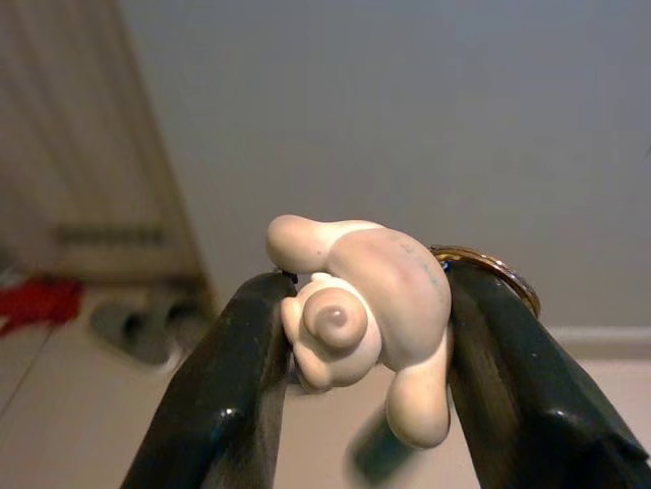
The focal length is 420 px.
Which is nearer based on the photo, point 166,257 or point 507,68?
point 507,68

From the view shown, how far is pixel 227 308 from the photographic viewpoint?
3.12 inches

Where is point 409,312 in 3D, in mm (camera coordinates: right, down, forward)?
(15, 12, 76)

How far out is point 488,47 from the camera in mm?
471

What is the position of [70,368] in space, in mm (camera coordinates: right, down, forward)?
(-532, 245, 848)

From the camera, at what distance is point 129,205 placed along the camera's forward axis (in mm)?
809

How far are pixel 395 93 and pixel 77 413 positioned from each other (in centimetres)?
82.0

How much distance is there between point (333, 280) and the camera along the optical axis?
0.08 metres

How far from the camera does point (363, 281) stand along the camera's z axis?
81mm

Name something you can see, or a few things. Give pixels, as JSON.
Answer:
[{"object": "metal key ring", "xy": [495, 271]}]

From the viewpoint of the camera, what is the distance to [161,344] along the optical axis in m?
0.84

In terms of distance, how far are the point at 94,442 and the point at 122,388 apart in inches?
4.02

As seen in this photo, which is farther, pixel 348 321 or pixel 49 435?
pixel 49 435

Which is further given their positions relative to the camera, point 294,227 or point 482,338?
point 294,227

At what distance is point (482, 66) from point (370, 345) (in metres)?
0.50

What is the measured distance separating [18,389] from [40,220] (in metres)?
0.34

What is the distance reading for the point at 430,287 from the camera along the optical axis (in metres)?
0.08

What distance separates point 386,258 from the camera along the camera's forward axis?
0.08m
